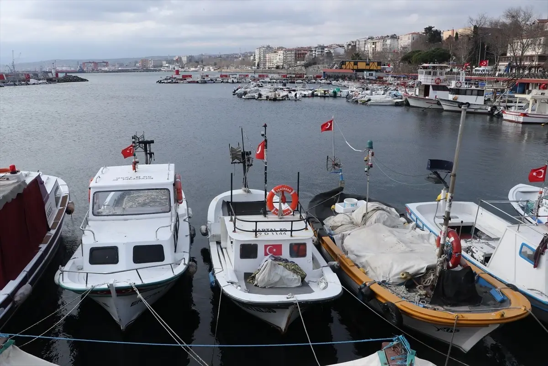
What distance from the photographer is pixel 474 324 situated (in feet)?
32.3

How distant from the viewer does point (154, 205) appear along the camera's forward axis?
13.3 meters

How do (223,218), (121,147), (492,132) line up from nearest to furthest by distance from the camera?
(223,218) < (121,147) < (492,132)

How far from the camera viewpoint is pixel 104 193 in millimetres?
13156

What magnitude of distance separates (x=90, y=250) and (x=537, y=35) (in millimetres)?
90864

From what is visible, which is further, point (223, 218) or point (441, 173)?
point (441, 173)

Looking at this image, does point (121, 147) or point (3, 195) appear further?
point (121, 147)

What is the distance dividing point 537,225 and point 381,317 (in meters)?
5.70

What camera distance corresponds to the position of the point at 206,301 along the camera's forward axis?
44.4 feet

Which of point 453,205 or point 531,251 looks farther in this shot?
point 453,205

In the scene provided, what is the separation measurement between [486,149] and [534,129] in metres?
15.2

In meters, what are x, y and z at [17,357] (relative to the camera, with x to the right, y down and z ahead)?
(-4.29, 2.92, 7.09)

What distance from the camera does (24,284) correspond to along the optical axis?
11.9 metres

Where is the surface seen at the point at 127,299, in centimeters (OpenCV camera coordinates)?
(-381, 302, 1103)

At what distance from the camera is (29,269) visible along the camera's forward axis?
12367mm

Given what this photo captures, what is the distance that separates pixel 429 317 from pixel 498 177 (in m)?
22.2

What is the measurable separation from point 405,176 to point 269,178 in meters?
9.15

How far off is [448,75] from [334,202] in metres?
58.5

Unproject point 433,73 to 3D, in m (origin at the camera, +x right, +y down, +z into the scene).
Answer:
(24.17, -16.57, 64.25)

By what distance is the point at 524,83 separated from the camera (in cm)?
7125

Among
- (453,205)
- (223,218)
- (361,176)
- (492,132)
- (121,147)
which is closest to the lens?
(223,218)

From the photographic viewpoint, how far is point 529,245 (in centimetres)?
1171

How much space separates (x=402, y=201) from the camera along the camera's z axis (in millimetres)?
23438
